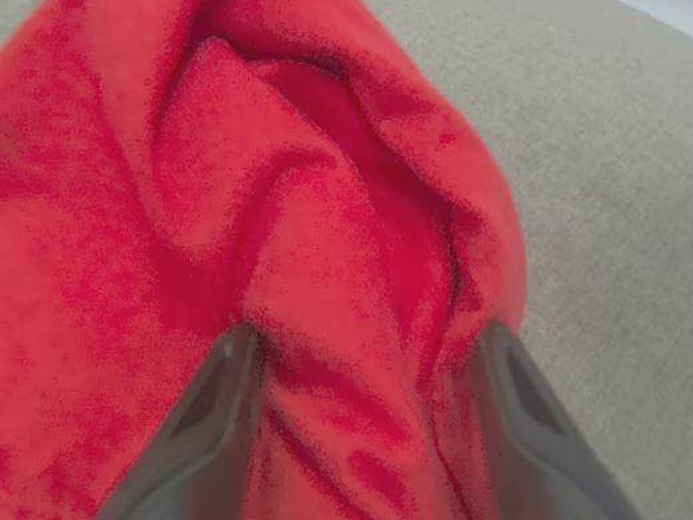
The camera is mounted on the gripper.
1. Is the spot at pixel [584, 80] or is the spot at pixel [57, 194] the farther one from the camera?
The spot at pixel [584, 80]
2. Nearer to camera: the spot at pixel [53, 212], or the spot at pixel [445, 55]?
The spot at pixel [53, 212]
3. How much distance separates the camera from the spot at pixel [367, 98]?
Approx. 0.112 meters
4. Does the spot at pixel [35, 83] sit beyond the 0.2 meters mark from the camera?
No
